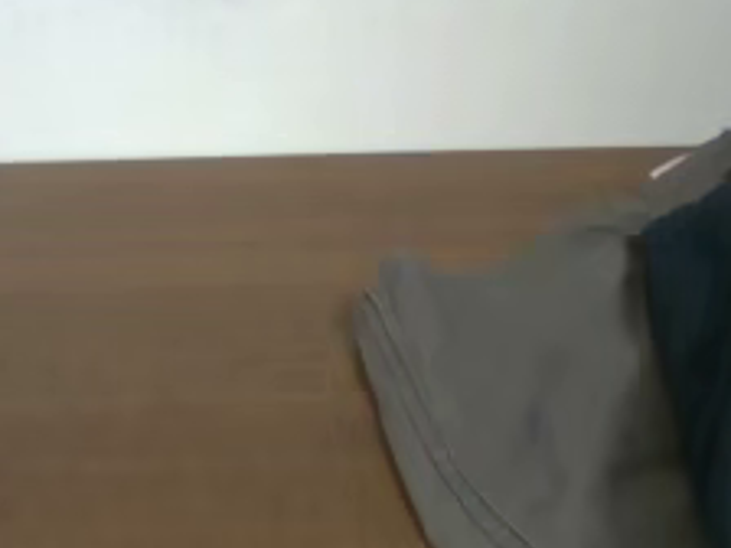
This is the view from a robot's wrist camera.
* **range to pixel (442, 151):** 628 mm
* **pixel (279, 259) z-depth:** 520 mm
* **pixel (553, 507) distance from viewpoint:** 342 mm
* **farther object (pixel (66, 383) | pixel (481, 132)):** pixel (481, 132)
